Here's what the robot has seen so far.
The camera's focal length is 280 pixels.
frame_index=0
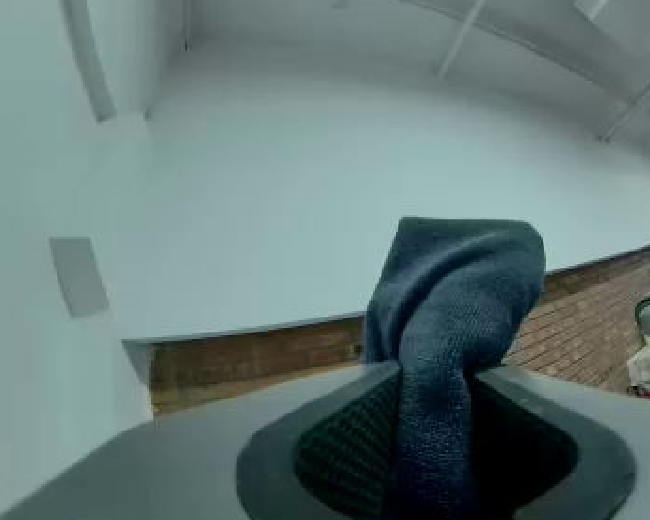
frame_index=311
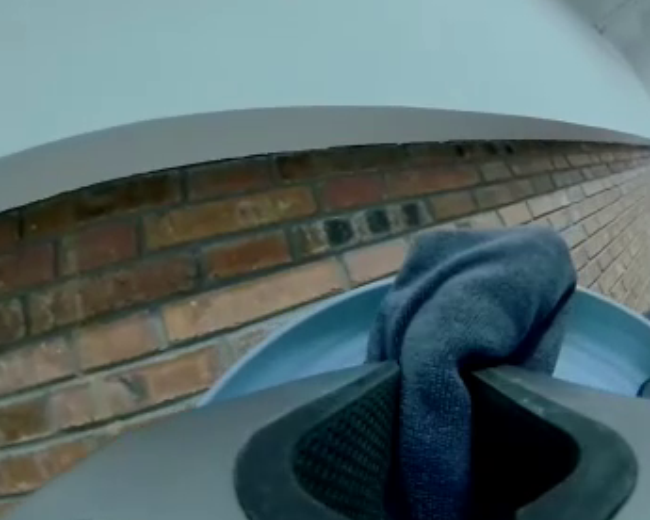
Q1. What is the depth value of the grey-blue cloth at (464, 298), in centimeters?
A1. 9.8

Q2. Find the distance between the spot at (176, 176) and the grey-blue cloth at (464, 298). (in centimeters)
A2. 41.4

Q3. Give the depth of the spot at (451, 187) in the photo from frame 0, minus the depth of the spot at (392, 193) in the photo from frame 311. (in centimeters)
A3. 69.7

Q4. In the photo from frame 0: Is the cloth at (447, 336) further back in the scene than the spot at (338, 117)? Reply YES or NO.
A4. NO.

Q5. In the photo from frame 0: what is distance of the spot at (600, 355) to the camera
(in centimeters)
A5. 101.2

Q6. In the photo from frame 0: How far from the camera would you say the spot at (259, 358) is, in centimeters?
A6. 98.6

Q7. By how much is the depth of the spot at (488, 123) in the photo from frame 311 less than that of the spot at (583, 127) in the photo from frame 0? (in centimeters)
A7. 135.0

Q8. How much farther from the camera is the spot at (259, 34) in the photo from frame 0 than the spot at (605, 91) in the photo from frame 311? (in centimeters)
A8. 70.1

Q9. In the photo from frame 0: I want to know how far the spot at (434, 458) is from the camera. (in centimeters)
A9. 8.5

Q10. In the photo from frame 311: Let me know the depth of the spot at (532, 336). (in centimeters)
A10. 9.3

